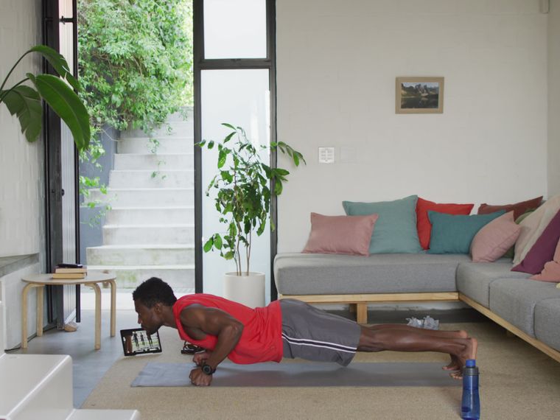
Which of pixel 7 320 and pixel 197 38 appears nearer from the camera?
pixel 7 320

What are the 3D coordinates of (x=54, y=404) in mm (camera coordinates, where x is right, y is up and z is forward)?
(-697, -602, 2279)

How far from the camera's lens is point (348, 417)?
3.39 m

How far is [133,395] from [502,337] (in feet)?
8.71

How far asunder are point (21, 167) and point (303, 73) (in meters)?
2.43

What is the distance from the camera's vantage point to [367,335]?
12.8ft

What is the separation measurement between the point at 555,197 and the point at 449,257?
876 mm

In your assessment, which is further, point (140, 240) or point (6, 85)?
point (140, 240)

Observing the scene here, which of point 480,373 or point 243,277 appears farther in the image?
point 243,277

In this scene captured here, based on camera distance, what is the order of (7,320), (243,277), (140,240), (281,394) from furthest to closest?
1. (140,240)
2. (243,277)
3. (7,320)
4. (281,394)

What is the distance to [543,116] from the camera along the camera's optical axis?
628 cm

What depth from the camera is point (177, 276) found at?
7.65 meters

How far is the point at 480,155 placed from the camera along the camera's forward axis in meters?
6.28

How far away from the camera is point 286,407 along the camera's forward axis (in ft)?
11.7

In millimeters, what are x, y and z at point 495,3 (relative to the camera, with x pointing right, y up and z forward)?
(1799, 1726, 6252)

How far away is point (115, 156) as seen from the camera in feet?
30.0

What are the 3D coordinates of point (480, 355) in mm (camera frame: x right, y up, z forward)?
(1228, -894, 4593)

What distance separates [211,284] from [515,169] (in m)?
2.73

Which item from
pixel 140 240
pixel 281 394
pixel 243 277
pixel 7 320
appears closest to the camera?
pixel 281 394

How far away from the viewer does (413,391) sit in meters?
3.79

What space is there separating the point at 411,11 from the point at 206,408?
4.03 metres

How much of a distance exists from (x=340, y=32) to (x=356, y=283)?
221 centimetres

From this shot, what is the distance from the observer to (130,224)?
8.31m
